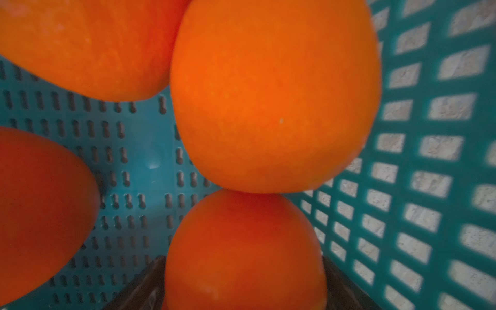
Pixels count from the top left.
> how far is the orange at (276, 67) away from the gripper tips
89 mm
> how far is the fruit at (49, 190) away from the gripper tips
98 mm
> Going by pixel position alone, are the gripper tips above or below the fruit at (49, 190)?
below
